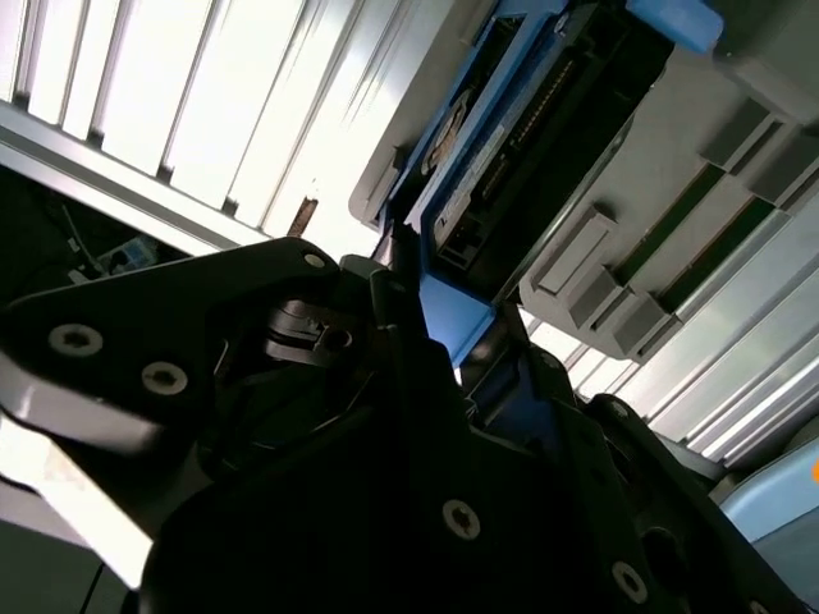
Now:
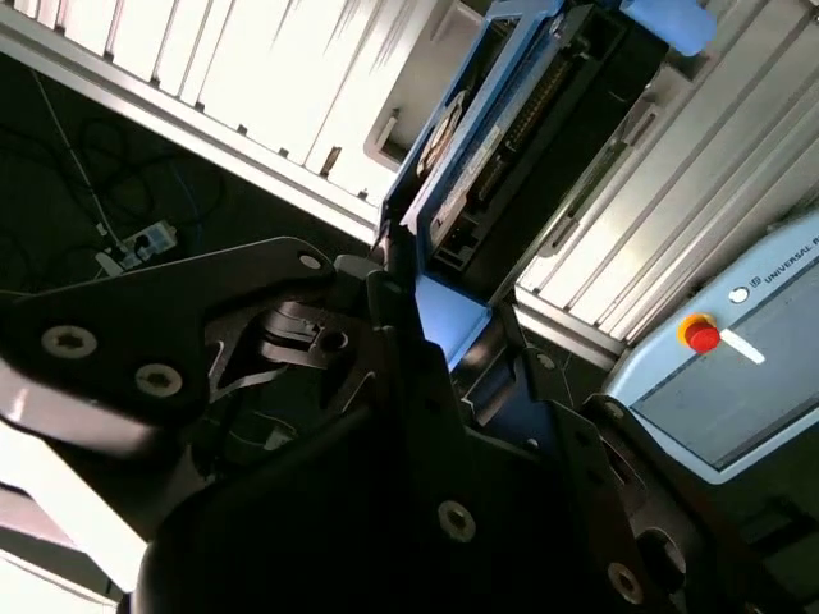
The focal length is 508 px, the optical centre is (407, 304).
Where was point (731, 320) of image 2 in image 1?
out of view
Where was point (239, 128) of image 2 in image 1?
[160, 173]
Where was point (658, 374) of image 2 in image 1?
[776, 519]
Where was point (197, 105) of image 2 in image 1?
[92, 139]
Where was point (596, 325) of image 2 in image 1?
[684, 443]
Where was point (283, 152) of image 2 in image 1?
[228, 208]
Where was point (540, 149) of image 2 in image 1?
moved
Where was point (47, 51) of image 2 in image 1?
out of view
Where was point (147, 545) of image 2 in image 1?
on the gripper
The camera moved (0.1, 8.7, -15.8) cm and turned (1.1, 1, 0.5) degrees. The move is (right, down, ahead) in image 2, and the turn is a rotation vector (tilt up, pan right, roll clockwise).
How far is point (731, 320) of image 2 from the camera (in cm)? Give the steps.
In image 1: out of view, so can't triangulate
Estimated depth ~ 48.6 cm
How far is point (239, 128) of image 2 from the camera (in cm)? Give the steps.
In image 1: (160, 173)
Lens distortion: small
With the camera's turn undone = (160, 173) rotated by (-1.1, -1, -0.5) degrees = (149, 184)
Shift in x = 149 - 239 = -90 px
Pixels from centre = 149 - 407 = -258 px
Depth = (focal length * move right - pixels from centre * move ahead) / shift = (508 * 0.1 - (-258) * (-15.8)) / (-90) = (50.8 - 4076.4) / (-90) = -4025.6 / (-90) = 44.7 cm
